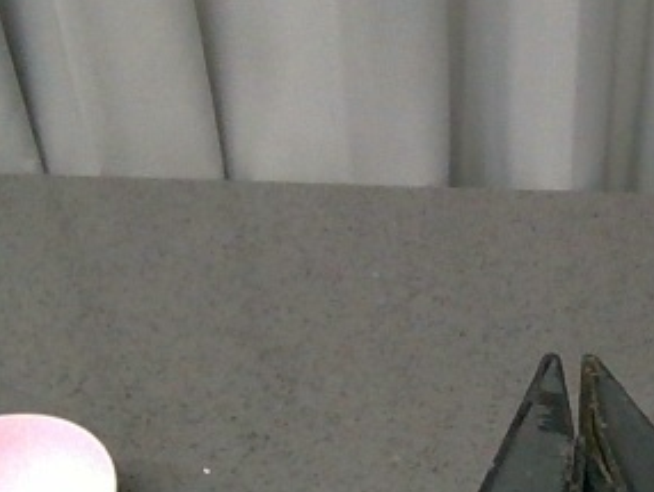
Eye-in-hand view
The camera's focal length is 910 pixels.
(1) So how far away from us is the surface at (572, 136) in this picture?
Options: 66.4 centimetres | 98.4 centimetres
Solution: 66.4 centimetres
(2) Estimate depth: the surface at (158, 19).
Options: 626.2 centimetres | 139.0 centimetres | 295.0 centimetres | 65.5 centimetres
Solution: 65.5 centimetres
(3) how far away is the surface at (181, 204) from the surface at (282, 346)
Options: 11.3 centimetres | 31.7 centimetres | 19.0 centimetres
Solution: 19.0 centimetres
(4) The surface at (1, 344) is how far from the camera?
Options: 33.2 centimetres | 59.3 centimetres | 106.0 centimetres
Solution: 59.3 centimetres
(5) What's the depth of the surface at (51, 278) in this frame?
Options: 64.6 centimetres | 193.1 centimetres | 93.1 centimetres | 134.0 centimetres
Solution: 64.6 centimetres
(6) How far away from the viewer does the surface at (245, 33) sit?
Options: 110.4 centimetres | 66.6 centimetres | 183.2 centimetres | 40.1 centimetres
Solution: 66.6 centimetres
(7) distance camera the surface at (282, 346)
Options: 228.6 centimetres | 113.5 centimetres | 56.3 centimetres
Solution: 56.3 centimetres
